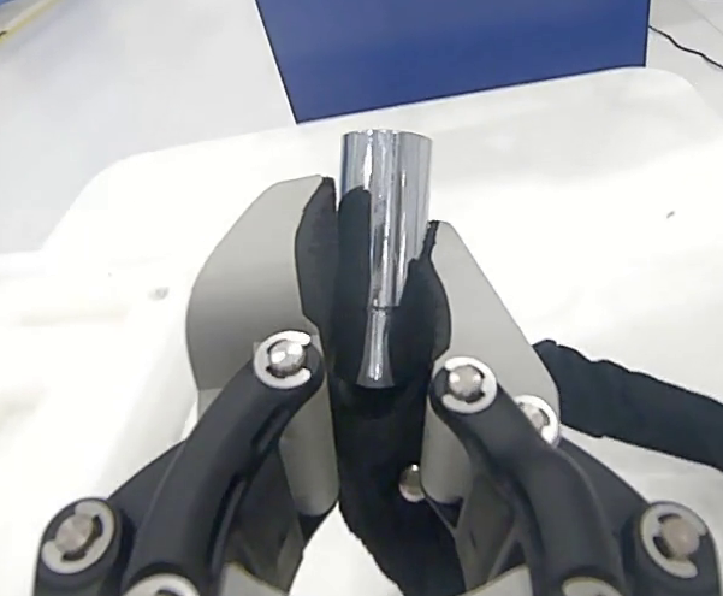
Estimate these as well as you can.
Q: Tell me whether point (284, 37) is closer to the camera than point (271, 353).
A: No.
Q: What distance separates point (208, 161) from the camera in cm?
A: 57.8 cm.
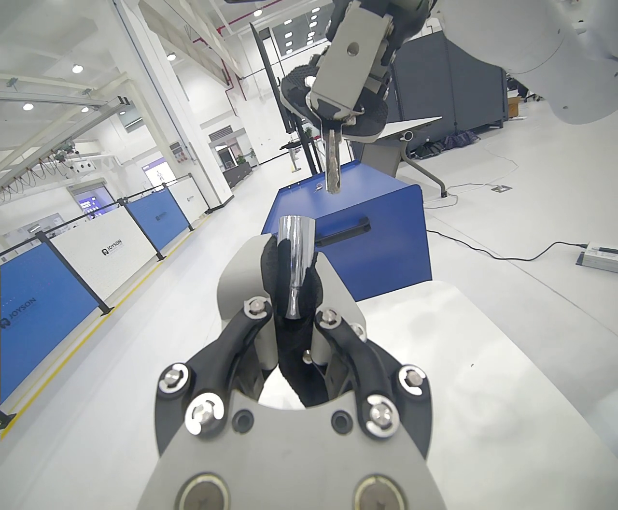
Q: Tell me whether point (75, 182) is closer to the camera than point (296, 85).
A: No.
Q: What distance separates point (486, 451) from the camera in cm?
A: 26.0 cm.
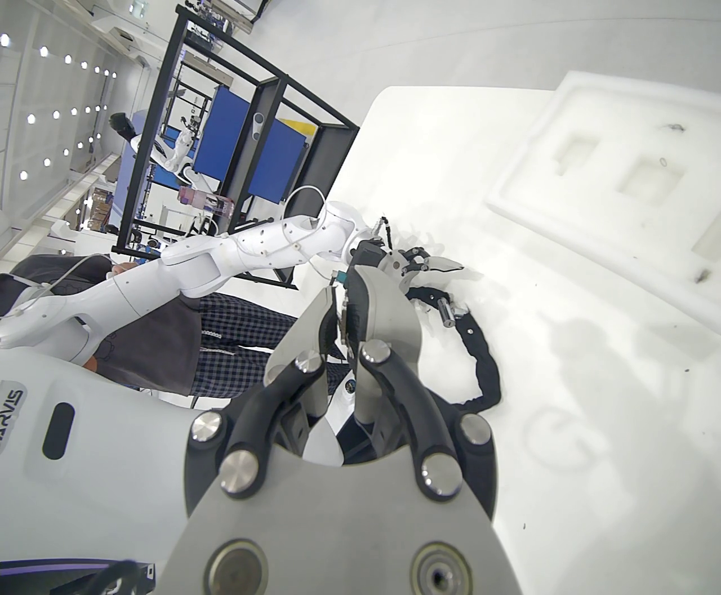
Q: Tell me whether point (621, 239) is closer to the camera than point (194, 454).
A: No.
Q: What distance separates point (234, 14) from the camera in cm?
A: 407.1 cm.
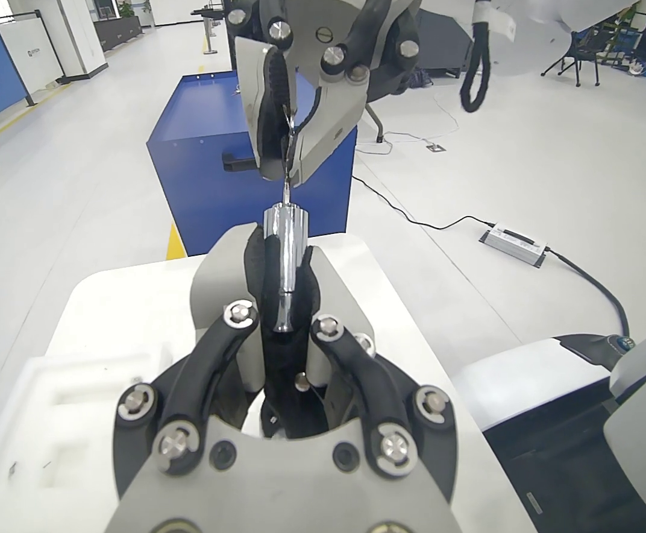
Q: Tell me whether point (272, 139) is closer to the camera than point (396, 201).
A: Yes.
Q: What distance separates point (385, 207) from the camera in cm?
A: 186.6 cm.
